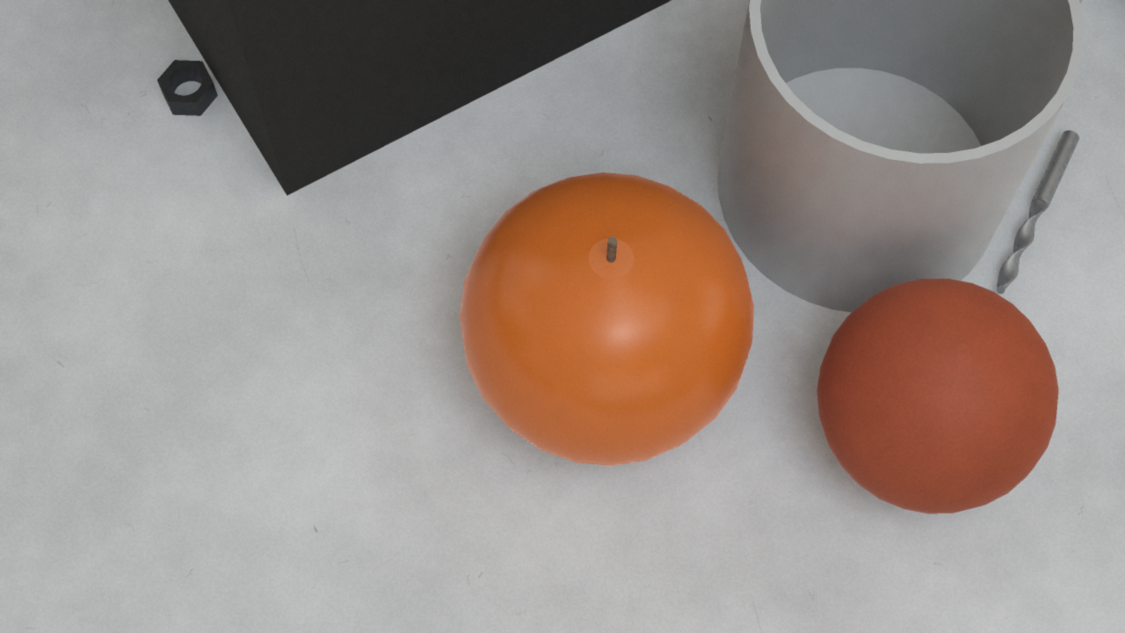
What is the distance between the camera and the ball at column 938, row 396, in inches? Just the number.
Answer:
17.2
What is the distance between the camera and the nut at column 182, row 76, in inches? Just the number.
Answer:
21.5
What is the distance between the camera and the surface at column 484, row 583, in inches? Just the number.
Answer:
18.9
